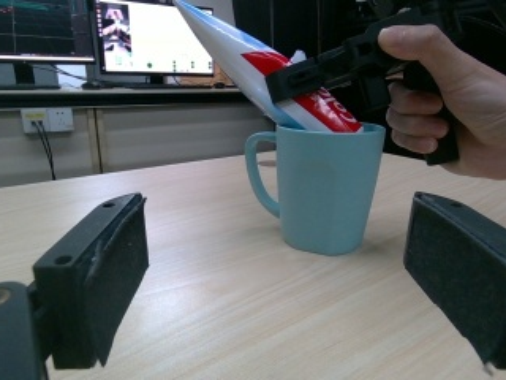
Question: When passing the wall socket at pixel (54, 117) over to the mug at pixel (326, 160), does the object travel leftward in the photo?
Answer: no

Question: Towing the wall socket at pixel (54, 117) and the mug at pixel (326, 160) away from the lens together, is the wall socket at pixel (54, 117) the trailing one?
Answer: no

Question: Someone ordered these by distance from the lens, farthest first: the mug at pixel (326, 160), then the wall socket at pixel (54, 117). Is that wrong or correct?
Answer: wrong

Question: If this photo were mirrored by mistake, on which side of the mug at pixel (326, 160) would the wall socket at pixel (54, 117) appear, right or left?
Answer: right

